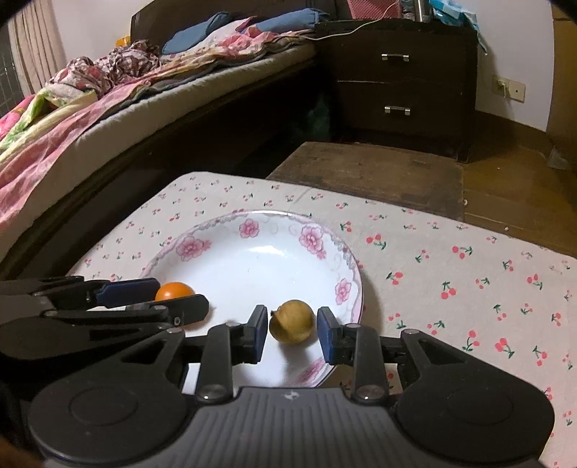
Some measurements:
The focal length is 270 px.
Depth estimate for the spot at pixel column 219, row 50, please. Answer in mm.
I'd estimate 487 mm.
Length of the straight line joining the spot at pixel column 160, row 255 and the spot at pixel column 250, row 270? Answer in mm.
About 86 mm.
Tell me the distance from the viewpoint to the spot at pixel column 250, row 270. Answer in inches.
It's about 9.2 in away.
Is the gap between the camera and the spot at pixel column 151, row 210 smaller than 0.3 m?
no
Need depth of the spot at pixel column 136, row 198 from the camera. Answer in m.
Roughly 0.391 m.
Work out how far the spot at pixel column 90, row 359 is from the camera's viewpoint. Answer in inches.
The depth is 2.9 in.
